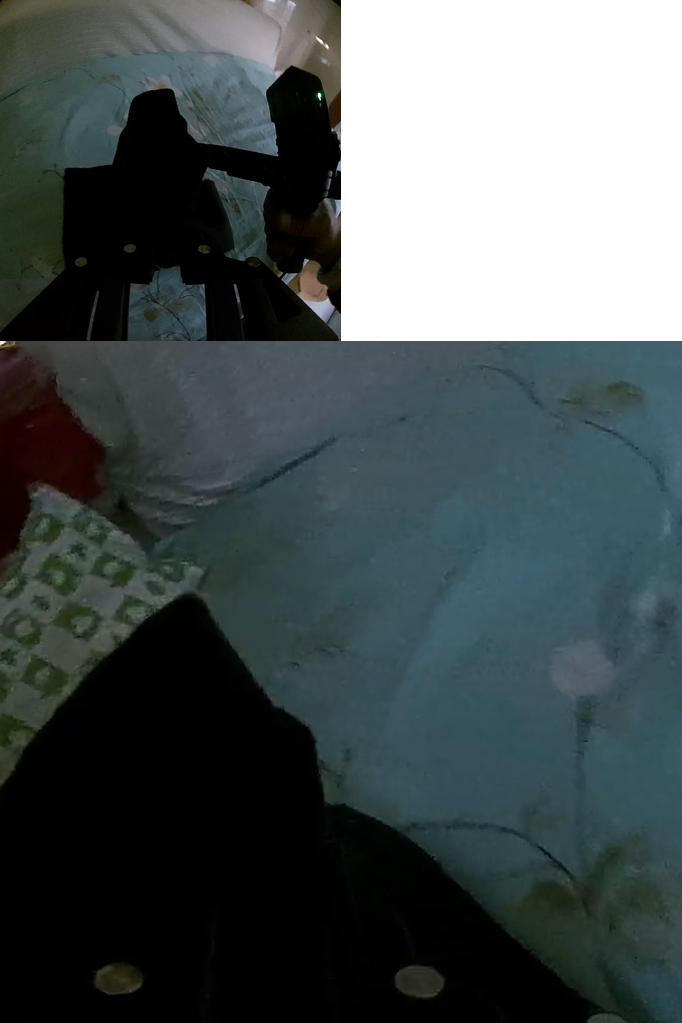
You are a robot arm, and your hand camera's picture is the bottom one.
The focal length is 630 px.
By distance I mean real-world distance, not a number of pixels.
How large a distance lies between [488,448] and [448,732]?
18.9 cm

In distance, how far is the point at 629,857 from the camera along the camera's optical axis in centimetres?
19.9

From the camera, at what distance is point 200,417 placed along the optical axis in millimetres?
577

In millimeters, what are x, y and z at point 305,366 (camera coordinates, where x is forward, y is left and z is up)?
(485, 24, 266)

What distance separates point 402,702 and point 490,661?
5.6 cm

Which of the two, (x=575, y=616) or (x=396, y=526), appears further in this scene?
(x=396, y=526)

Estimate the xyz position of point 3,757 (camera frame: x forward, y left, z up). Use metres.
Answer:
(0.568, 0.338, -0.076)

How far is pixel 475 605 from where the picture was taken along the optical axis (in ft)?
1.090

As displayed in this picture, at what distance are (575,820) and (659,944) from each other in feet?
0.209

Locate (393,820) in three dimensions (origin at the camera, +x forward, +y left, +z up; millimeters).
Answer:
(296, -25, -66)

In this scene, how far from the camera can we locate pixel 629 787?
0.216 metres

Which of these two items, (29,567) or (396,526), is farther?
(29,567)

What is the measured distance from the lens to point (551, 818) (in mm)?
234

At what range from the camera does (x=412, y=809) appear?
0.291m

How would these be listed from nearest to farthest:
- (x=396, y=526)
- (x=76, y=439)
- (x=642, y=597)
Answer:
(x=642, y=597) < (x=396, y=526) < (x=76, y=439)

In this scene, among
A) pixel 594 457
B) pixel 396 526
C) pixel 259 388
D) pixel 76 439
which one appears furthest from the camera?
pixel 76 439

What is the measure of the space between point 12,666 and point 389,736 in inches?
17.49

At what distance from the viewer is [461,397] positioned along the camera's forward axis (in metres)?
0.408

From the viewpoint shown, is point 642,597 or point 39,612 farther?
point 39,612

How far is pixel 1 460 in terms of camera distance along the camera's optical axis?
1.858ft

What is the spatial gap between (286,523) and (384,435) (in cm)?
12.6

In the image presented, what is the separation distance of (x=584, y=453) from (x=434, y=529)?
0.112m

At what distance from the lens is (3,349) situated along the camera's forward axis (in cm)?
52.5
